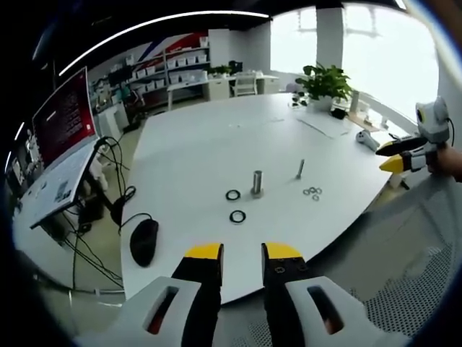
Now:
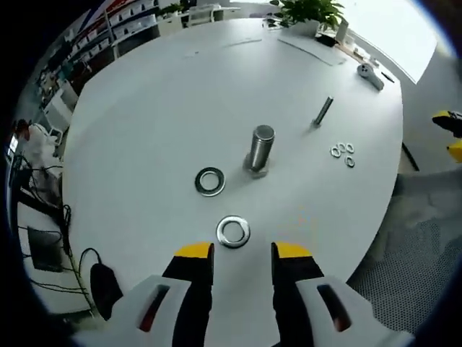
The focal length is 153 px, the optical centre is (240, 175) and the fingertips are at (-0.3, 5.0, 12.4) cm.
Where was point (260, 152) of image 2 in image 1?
[257, 183]
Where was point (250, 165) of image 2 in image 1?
[253, 190]
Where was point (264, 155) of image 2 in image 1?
[259, 184]
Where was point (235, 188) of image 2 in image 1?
[244, 202]
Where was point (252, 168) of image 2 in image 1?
[254, 192]
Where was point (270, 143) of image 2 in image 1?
[260, 176]
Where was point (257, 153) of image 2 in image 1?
[256, 183]
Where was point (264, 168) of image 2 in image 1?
[260, 192]
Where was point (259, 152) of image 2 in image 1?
[257, 183]
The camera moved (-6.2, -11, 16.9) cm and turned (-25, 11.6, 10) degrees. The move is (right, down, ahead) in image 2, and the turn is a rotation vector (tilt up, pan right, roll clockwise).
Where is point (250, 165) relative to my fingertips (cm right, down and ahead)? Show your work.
In image 1: (253, 190)
Lens distortion: small
Corrected for the turn = (253, 190) rotated by (25, -11.6, -10) degrees = (218, 121)
Parallax in y = 121 - 165 = -44 px
Pixels from centre = 121 - 175 = -54 px
Depth = (focal length * move down - pixels from centre * move ahead) / parallax = (153 * (-11) - (-54) * 16.9) / (-44) = (-1683 - (-912.6)) / (-44) = -770.4 / (-44) = 17.5 cm
Right of the camera ≈ 1.0 cm
Down from the camera ≈ -1.2 cm
Offset = (right, down, depth) - fingertips = (1.0, -1.2, 17.5) - (-0.3, 5.0, 12.4) = (1.3, -6.2, 5.1) cm
Between the fingers? no
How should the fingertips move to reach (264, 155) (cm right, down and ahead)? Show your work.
In image 1: (259, 184)
Lens distortion: small
Corrected for the turn = (259, 184) rotated by (25, -11.6, -10) degrees = (223, 114)
Parallax in x = 223 - 264 = -41 px
Pixels from centre = 223 - 240 = -17 px
Depth = (focal length * move right - pixels from centre * move ahead) / parallax = (153 * (-6.2) - (-17) * 16.9) / (-41) = (-948.6 - (-287.3)) / (-41) = -661.3 / (-41) = 16.1 cm
Right of the camera = (x - centre x) * depth / focal length = (264 - 240) * 16.1 / 153 = 2.5 cm
Down from the camera = (y - centre y) * depth / focal length = (155 - 175) * 16.1 / 153 = -2.1 cm
Offset = (right, down, depth) - fingertips = (2.5, -2.1, 16.1) - (-0.3, 5.0, 12.4) = (2.8, -7.1, 3.7) cm
Between the fingers? no
